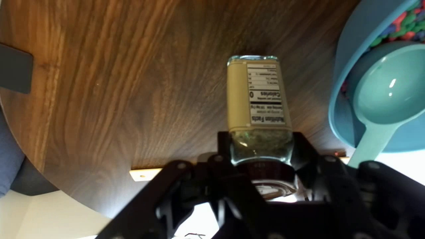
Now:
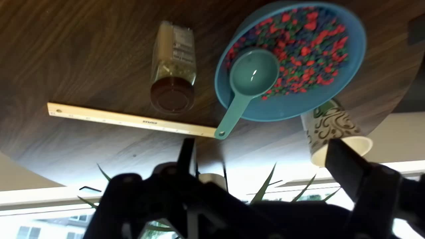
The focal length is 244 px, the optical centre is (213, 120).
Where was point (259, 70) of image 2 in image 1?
[401, 77]
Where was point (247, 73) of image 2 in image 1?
[379, 87]
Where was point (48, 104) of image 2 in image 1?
[130, 172]
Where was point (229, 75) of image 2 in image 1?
[352, 103]
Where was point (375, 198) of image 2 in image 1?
on the gripper
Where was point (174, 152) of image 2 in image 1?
hidden
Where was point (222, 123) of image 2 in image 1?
hidden
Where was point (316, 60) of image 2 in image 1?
out of view
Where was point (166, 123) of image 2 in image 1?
hidden
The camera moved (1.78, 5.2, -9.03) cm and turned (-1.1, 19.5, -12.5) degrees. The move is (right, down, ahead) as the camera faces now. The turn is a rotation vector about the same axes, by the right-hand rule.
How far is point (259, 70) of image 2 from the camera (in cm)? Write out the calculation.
Same point in image 1: (401, 77)
Lens distortion: small
Corrected for the turn = (401, 77) rotated by (1.1, -19.5, 12.5) degrees = (298, 107)
Parallax in x = 298 - 259 = 39 px
Pixels from centre = 298 - 213 = 85 px
Depth = (focal length × move right - pixels from centre × move ahead) / parallax = (244 × 1.78 - 85 × (-9.03)) / 39 = (434.32 - (-767.55)) / 39 = 1201.87 / 39 = 30.8 cm
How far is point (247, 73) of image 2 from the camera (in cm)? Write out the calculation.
Same point in image 1: (379, 87)
Lens distortion: small
Corrected for the turn = (379, 87) rotated by (1.1, -19.5, 12.5) degrees = (281, 111)
Parallax in y = 111 - 73 = 38 px
Pixels from centre = 111 - 120 = -9 px
Depth = (focal length × move down - pixels from centre × move ahead) / parallax = (244 × 5.2 - (-9) × (-9.03)) / 38 = (1268.8 - 81.27) / 38 = 1187.53 / 38 = 31.3 cm
